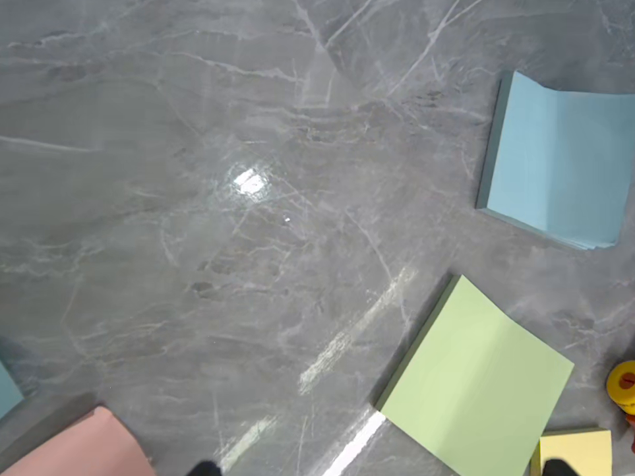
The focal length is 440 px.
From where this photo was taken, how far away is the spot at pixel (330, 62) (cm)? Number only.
22.4
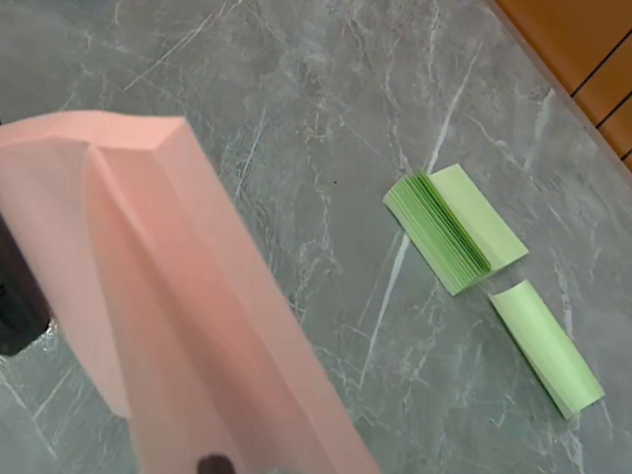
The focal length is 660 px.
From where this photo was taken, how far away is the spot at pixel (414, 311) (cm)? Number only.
45.2
